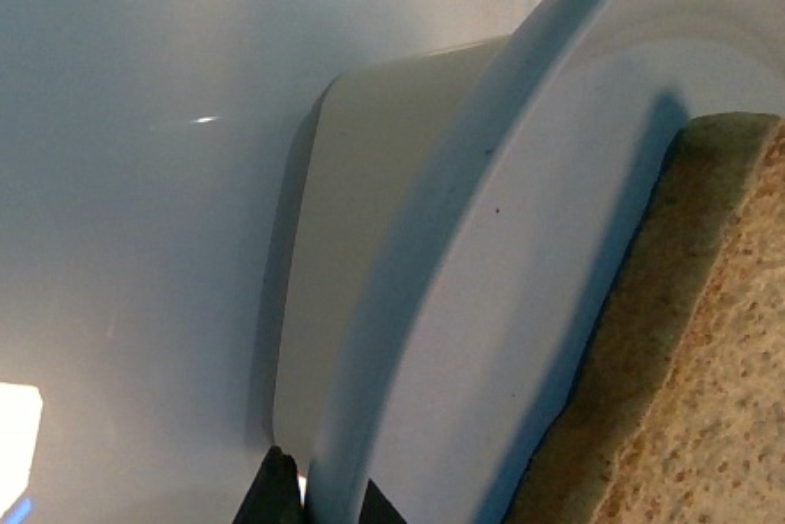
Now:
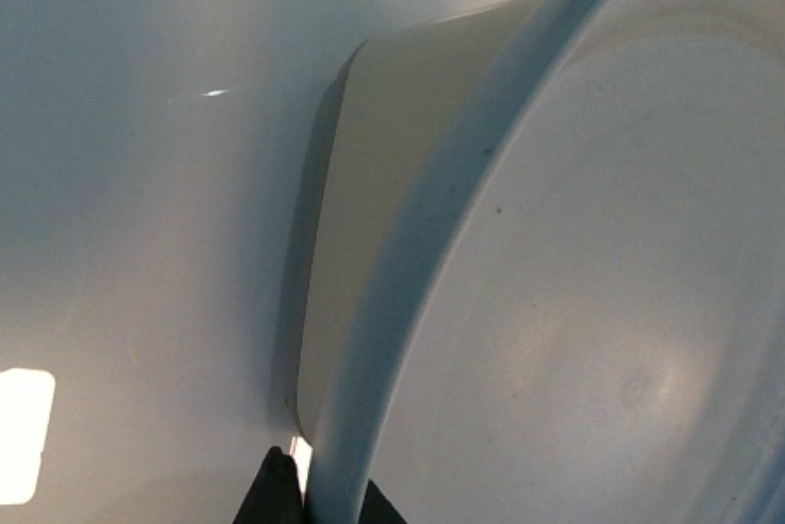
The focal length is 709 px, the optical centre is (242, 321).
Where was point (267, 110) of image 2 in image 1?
[247, 138]
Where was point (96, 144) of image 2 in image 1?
[81, 170]
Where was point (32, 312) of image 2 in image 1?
[18, 334]
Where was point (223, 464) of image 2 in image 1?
[206, 484]
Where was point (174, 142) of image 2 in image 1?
[157, 169]
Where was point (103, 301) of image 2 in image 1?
[88, 323]
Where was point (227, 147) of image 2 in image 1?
[208, 174]
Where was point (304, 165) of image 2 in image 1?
[284, 191]
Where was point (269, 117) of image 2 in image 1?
[249, 145]
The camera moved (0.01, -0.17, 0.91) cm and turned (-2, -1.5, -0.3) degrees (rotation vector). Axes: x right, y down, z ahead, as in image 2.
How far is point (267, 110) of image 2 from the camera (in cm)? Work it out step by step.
In image 1: (247, 138)
Lens distortion: small
Corrected for the turn = (247, 138) rotated by (2, 1.5, 0.3) degrees = (267, 111)
Disparity in y = 111 - 110 = 1 px, too small to triangulate
Estimated depth ~ 37.6 cm
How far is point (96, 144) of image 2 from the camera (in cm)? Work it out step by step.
In image 1: (81, 170)
Lens distortion: small
Corrected for the turn = (81, 170) rotated by (2, 1.5, 0.3) degrees = (100, 144)
Disparity in x = 100 - 96 = 4 px, too small to triangulate
Estimated depth ~ 32.9 cm
